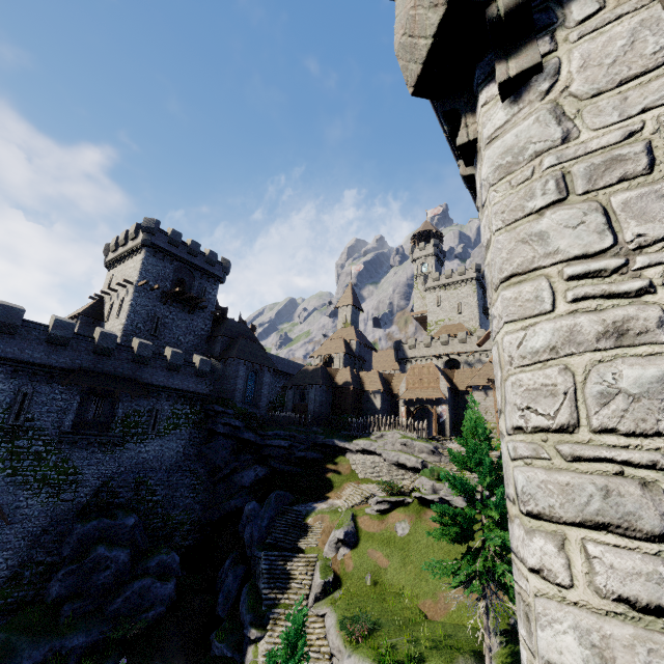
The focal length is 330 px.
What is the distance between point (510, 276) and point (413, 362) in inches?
2359

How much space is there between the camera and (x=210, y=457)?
32906mm

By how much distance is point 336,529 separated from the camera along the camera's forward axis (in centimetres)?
2519

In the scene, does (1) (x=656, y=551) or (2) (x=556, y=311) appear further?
(2) (x=556, y=311)

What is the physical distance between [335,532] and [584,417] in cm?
2742

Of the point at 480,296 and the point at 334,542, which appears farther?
the point at 480,296

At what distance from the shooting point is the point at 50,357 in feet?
79.0

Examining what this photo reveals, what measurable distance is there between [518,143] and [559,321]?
1526 mm

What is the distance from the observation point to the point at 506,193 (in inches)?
103

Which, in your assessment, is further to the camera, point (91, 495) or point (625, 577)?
point (91, 495)

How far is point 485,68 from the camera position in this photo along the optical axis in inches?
123

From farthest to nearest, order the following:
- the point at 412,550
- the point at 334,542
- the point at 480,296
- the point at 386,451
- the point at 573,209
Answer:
the point at 480,296 → the point at 386,451 → the point at 334,542 → the point at 412,550 → the point at 573,209

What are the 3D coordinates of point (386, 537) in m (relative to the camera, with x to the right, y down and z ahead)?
(3.92, 14.84, 23.92)

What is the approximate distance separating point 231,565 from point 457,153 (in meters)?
31.4

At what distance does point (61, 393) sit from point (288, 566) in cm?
2092

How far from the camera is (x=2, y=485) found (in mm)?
21531

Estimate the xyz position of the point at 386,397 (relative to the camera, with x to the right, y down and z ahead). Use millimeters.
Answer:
(7716, 9333, 47031)

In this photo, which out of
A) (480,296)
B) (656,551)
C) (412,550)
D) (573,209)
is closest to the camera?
(656,551)

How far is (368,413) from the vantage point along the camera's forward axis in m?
45.9

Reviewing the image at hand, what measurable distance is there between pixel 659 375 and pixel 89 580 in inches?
1213

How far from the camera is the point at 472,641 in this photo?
14.9m

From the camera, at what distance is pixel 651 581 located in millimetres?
1508

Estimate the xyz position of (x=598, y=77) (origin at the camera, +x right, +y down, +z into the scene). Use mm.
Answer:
(1872, -1792, 2336)
